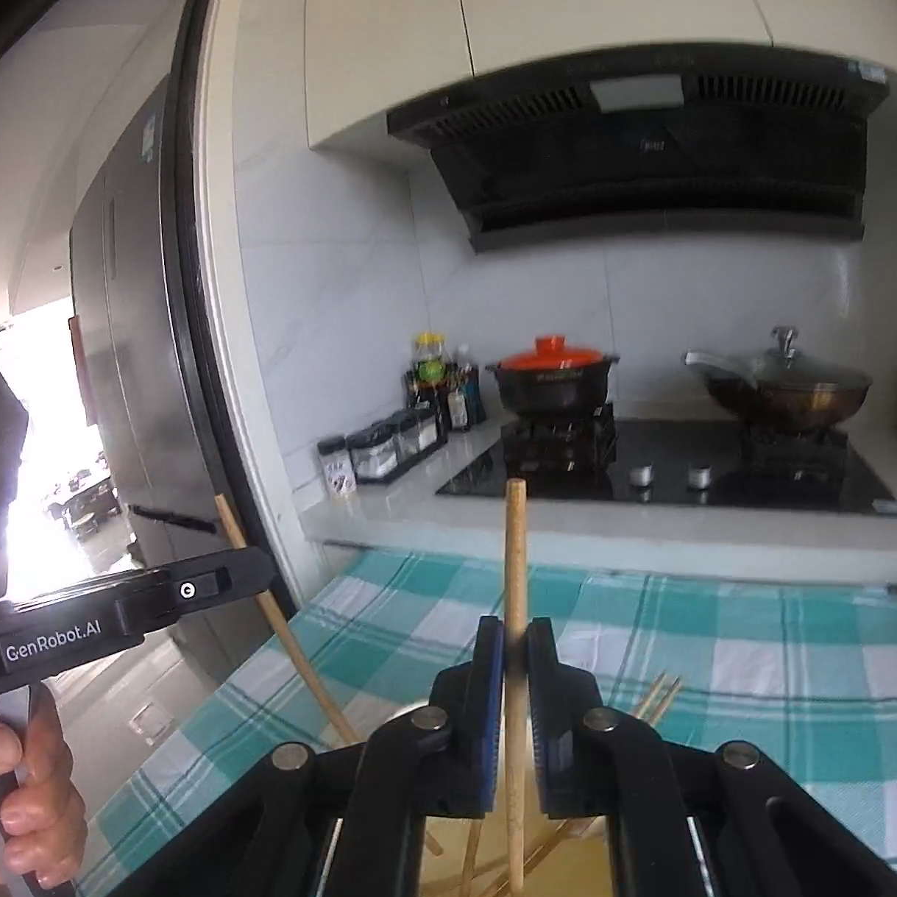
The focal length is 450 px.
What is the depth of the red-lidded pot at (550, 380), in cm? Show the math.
Real span ≈ 20.2 cm
Opposite edges: (495, 376), (608, 374)
Span in the image = √((608 - 495)² + (376 - 374)²) = 113 px
Depth = focal length · real span / span in the image = 450 · 20.2 / 113 = 80.4 cm
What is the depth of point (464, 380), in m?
1.071
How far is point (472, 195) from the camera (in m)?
0.797
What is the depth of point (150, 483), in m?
0.928
